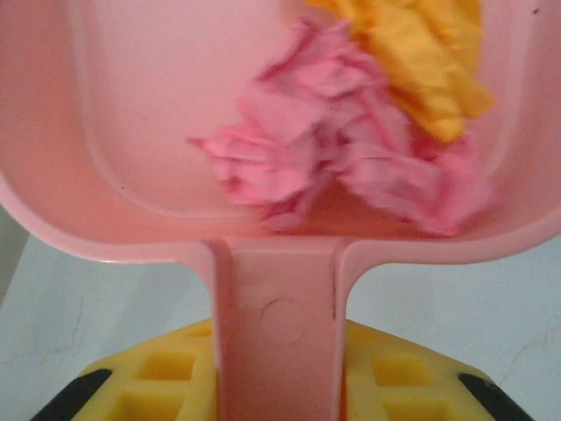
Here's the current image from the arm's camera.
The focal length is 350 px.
From where this photo was taken, how far away is the pink dustpan at pixel (158, 132)? Answer in inches.
Answer: 3.8 inches
From where this photo was taken, how far away is the spot at pixel (529, 37)? Answer in inches.
Answer: 3.3 inches
How far would I have to move to get from the spot at pixel (106, 393) to the pink dustpan at pixel (158, 132) in a straight line? Answer in inches.
Answer: 2.6 inches
